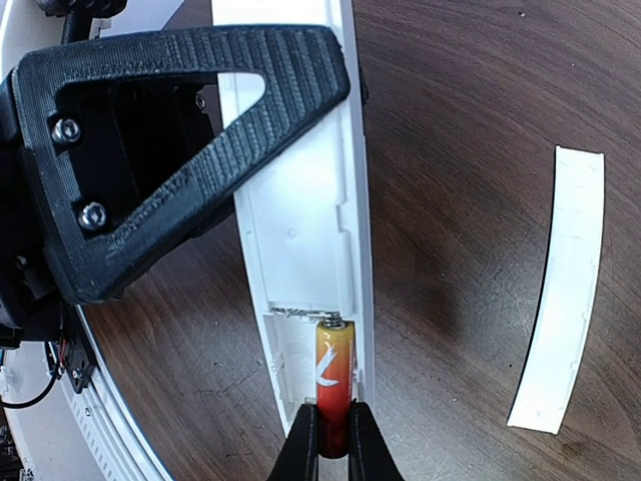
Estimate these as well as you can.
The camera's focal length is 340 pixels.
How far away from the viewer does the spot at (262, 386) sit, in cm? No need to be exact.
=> I'd say 21 centimetres.
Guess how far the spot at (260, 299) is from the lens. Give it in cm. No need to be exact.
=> About 8 centimetres.
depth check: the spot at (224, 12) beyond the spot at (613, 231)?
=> No
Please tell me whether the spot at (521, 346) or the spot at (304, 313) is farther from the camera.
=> The spot at (521, 346), it's more distant.
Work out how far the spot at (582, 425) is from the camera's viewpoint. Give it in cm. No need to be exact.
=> The spot at (582, 425) sits about 12 centimetres away.
